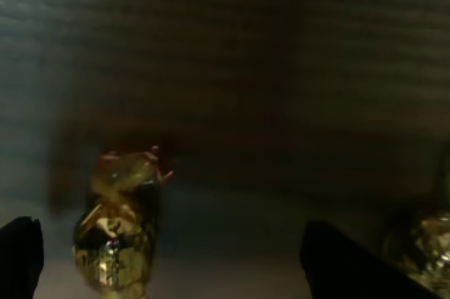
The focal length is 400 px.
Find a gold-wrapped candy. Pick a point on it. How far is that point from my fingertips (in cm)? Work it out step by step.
Where the fingertips would meet: at (177, 222), depth ≈ 9.9 cm
Gold-wrapped candy: at (114, 231), depth ≈ 9.2 cm
Ahead = object depth - fingertip depth = 9.2 - 9.9 = -0.7 cm
Right of the fingertips ≈ -1.5 cm
Down from the fingertips ≈ 0.0 cm
Straight-line distance = √(ahead² + right² + down²) = √((-0.7)² + (-1.5)² + 0.0²) = 1.7 cm
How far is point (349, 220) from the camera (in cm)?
10.8
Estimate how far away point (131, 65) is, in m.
0.092
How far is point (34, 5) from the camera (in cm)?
8.7
